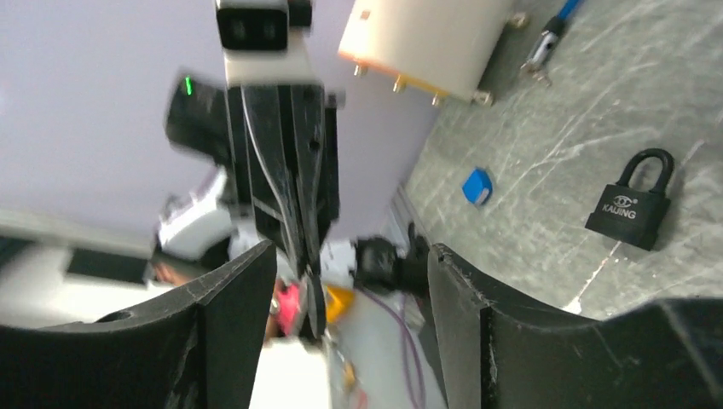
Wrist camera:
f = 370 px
> How much lateral travel brings the tool tip in line with the blue block? No need to be exact.
Right by 17 cm.
> Going 5.2 cm along the direction the fingers point: short of the black padlock still? Yes or no?
Yes.
> How far does the hand need to go straight ahead to be even with the blue block? No need to be exact.
30 cm.
> Is the gripper currently to the right of the black padlock, so that it must move left? Yes or no?
No.
